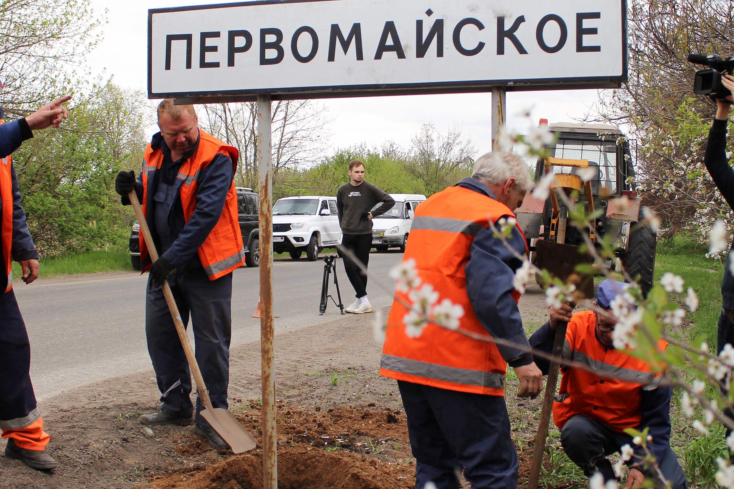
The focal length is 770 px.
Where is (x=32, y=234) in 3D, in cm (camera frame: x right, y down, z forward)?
(-840, -25, 1910)

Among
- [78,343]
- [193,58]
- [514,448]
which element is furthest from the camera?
[78,343]

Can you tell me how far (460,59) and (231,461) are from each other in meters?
2.35

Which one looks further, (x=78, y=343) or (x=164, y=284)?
(x=78, y=343)

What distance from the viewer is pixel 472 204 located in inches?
111

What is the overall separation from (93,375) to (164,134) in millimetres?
2873

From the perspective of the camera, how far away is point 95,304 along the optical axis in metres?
11.3

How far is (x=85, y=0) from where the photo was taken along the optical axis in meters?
18.2

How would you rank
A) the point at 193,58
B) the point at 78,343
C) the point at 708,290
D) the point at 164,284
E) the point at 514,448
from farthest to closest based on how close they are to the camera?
the point at 708,290
the point at 78,343
the point at 164,284
the point at 193,58
the point at 514,448

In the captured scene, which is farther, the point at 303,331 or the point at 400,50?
the point at 303,331

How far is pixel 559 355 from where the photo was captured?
10.7 feet

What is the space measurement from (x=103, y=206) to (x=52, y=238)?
1513mm

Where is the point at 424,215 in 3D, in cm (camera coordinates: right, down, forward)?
(22, -11, 297)

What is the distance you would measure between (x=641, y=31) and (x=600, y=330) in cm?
789

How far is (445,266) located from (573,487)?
1.71 metres

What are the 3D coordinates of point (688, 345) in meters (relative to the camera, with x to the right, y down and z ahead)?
(0.56, 0.18, 1.35)

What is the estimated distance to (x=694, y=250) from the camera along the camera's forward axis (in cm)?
2401

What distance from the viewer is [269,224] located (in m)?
3.62

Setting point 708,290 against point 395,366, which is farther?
point 708,290

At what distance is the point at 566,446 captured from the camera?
144 inches

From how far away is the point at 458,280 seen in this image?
285 cm

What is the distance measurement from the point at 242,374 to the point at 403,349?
3.73 metres

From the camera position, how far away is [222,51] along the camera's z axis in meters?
3.48
